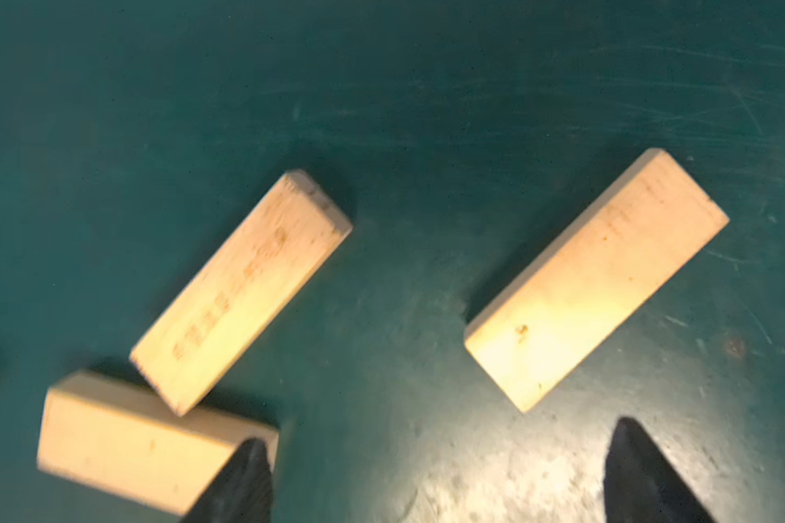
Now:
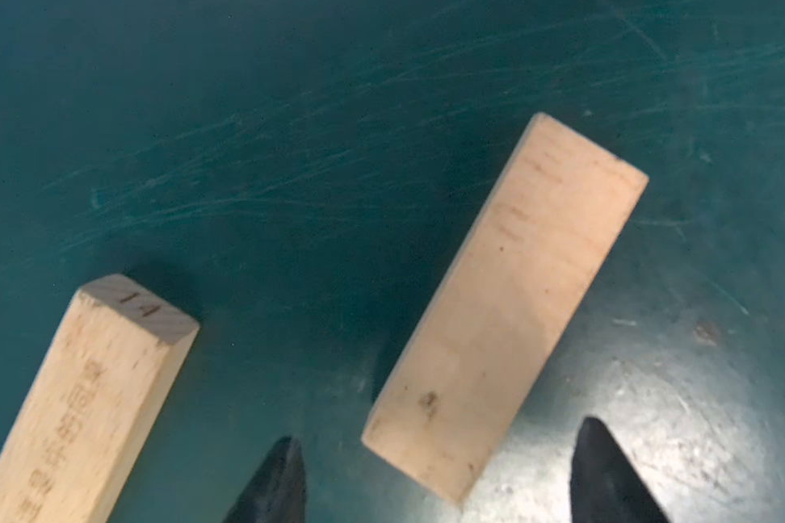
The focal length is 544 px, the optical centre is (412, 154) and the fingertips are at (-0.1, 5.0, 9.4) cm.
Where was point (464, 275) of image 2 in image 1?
[572, 249]
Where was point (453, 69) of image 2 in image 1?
[596, 95]
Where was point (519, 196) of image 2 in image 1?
[628, 204]
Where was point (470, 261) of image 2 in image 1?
[579, 241]
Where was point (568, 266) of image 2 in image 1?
[651, 265]
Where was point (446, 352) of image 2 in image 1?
[543, 299]
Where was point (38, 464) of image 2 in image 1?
[224, 290]
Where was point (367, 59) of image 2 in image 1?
[531, 68]
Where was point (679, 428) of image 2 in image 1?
[694, 411]
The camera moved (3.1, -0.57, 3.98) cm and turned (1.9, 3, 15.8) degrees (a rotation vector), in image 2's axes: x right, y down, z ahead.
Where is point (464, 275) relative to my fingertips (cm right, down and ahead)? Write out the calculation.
In image 1: (572, 249)
Lens distortion: small
With the camera's turn undone = (572, 249) rotated by (-1.9, -3, -15.8) degrees = (564, 223)
Parallax in x = 564 - 464 = 100 px
Pixels from centre = 564 - 412 = 152 px
Depth = (focal length * move right - pixels from centre * move ahead) / parallax = (544 * 3.1 - 152 * 3.98) / 100 = (1686.4 - 604.96) / 100 = 1081.44 / 100 = 10.8 cm
Right of the camera = (x - centre x) * depth / focal length = (464 - 412) * 10.8 / 544 = 1.0 cm
Down from the camera = (y - centre y) * depth / focal length = (275 - 154) * 10.8 / 544 = 2.4 cm
From the fingertips = (right, down, depth) - fingertips = (1.0, 2.4, 10.8) - (-0.1, 5.0, 9.4) = (1.1, -2.6, 1.4) cm
Is that point where the fingertips would close? no
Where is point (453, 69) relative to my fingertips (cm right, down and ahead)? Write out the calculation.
In image 1: (596, 95)
Lens distortion: small
With the camera's turn undone = (596, 95) rotated by (-1.9, -3, -15.8) degrees = (544, 71)
Parallax in x = 544 - 453 = 91 px
Pixels from centre = 544 - 412 = 132 px
Depth = (focal length * move right - pixels from centre * move ahead) / parallax = (544 * 3.1 - 132 * 3.98) / 91 = (1686.4 - 525.36) / 91 = 1161.04 / 91 = 12.8 cm
Right of the camera: about 0.9 cm
Down from the camera: about -1.8 cm
From the fingertips = (right, down, depth) - fingertips = (0.9, -1.8, 12.8) - (-0.1, 5.0, 9.4) = (1.0, -6.8, 3.4) cm
Is that point where the fingertips would close? no
